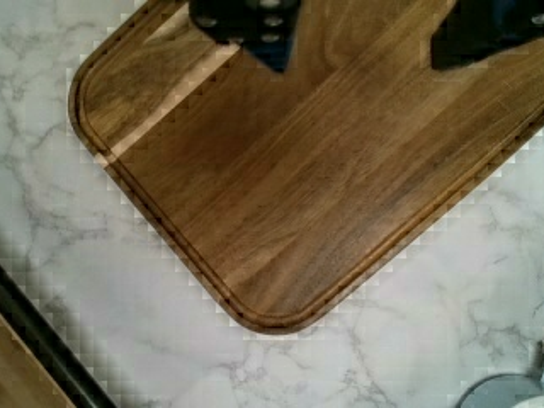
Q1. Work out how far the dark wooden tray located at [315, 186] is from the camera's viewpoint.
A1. about 0.45 m

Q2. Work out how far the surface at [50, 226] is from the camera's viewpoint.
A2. about 0.48 m

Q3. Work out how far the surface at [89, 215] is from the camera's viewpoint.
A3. about 0.48 m

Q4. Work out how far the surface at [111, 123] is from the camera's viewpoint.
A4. about 0.47 m

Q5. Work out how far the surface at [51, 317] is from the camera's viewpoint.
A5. about 0.47 m

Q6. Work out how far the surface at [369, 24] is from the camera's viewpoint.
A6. about 0.46 m

